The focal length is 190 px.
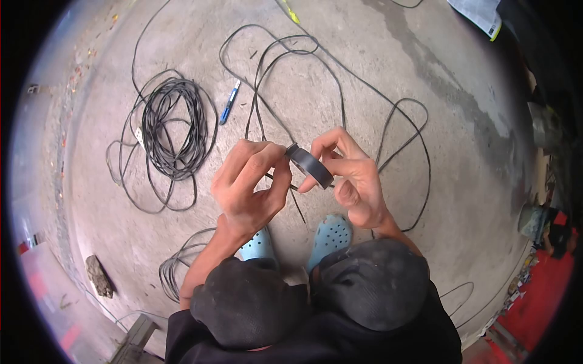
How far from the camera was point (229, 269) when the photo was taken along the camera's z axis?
0.602 feet

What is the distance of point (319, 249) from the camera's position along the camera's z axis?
21.91 inches

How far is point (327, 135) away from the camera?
211mm

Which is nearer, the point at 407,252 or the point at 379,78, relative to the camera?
the point at 407,252

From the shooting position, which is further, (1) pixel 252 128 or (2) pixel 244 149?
(1) pixel 252 128

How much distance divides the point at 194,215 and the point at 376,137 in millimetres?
667

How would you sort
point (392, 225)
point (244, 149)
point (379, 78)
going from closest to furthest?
point (244, 149), point (392, 225), point (379, 78)

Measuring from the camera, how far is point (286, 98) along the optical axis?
1.734 feet

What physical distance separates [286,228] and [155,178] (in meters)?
0.519

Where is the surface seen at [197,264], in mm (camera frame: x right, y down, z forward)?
(-174, 138, 273)

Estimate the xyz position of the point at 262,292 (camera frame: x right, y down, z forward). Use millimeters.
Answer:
(-33, 104, 160)

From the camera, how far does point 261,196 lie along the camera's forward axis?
8.10 inches

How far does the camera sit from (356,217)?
18.4cm

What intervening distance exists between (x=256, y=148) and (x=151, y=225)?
0.691 m

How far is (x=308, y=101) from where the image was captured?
0.532m

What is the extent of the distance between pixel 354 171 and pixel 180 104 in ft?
2.023

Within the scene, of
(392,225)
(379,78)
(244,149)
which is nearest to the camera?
(244,149)

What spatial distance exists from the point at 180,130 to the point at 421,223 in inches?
37.45

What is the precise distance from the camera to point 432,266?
2.020ft

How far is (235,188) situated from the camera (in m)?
0.168

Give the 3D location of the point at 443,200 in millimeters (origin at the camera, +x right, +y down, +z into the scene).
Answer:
(605, 59, 594)

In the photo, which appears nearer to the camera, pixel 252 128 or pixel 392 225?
pixel 392 225

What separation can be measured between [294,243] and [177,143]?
0.523 metres
